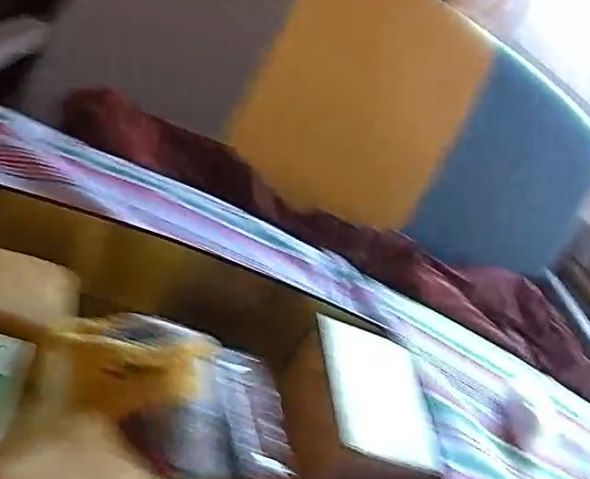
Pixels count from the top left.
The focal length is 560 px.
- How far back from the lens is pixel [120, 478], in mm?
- 175 millimetres
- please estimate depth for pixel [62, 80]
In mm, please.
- 937 millimetres
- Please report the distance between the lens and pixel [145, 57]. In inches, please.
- 37.3 inches
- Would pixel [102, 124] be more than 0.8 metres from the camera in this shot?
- no
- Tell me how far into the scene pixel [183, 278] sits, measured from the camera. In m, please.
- 0.321 metres
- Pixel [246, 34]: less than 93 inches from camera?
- yes
